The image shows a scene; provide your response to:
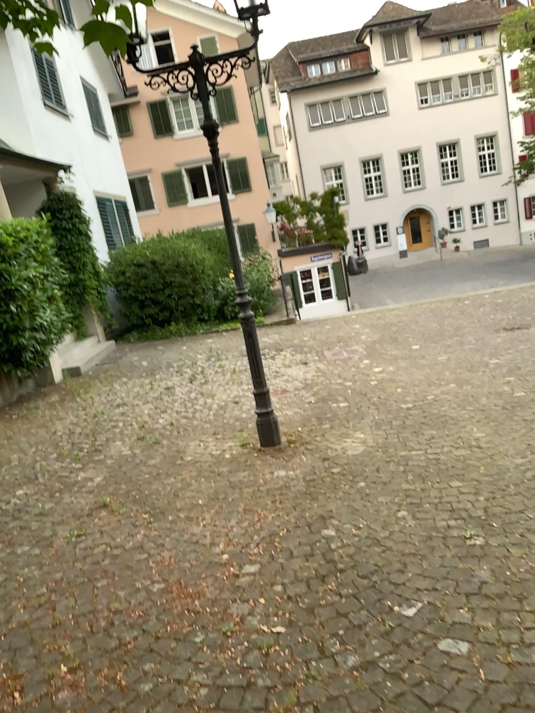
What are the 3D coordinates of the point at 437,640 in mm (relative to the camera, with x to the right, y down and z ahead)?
(628, 1064, 2219)

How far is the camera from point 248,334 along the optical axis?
463 cm

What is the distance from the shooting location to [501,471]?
3756 millimetres

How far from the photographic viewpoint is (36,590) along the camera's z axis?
3150 millimetres

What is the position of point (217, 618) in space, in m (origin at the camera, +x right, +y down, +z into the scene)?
(-0.22, 1.16, 2.62)

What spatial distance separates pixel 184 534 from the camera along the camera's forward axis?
352 cm

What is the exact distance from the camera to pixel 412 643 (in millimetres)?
2229

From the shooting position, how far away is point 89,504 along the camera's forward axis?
4270mm

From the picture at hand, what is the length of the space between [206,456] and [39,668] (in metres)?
2.52

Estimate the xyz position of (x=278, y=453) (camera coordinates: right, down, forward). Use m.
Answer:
(0.08, 0.79, 4.70)

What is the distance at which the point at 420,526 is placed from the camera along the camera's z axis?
3.14m

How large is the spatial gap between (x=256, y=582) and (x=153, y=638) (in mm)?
545

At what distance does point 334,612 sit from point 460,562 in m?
0.65

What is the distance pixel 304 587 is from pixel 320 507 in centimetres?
88

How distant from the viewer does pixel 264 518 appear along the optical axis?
3566mm

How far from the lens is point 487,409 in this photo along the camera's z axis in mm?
4996

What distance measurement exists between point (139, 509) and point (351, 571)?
1.75m
